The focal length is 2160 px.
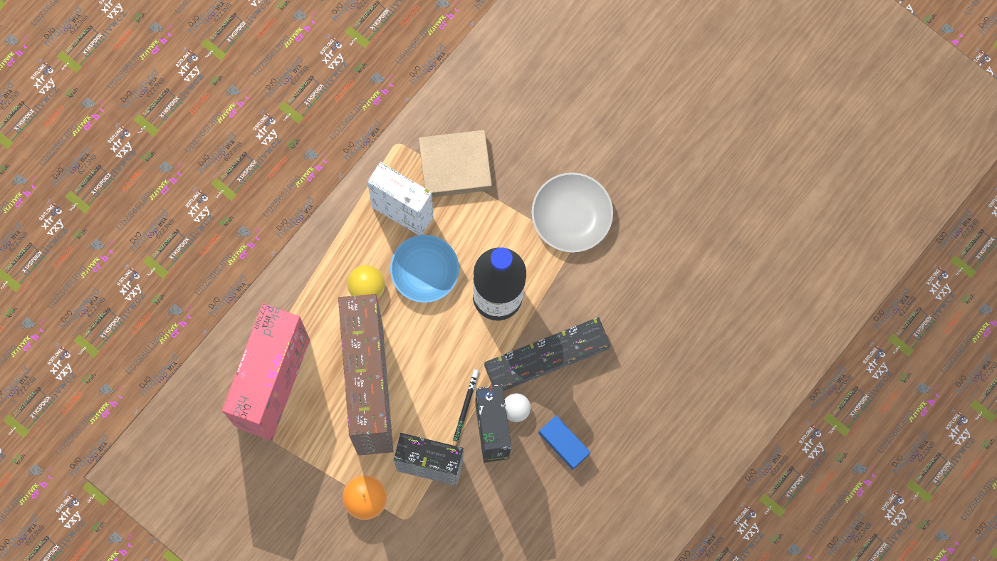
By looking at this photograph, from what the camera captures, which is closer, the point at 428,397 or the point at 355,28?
the point at 428,397

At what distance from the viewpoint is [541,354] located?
10.552 feet

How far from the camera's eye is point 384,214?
3287 millimetres

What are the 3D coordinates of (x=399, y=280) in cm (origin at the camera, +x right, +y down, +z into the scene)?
(-14.9, 0.1, 326.2)

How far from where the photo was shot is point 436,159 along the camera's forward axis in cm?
327.7

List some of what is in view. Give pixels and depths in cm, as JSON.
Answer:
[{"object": "bowl", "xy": [572, 212], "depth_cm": 329.5}, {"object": "ball", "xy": [517, 407], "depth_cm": 320.1}]

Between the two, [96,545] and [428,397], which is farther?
[96,545]

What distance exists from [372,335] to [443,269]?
12.29 inches

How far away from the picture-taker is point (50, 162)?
4.048m

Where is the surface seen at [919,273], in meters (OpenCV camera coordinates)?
(0.787, -0.014, 4.039)

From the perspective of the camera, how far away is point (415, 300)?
3244mm

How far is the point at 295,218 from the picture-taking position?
403.6cm

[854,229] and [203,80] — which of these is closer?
[854,229]

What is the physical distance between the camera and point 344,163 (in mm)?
4057

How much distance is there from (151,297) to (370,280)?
90.9cm

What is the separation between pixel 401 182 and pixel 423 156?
162 millimetres

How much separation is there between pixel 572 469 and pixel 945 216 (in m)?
0.695

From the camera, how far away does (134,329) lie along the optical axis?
13.100 ft
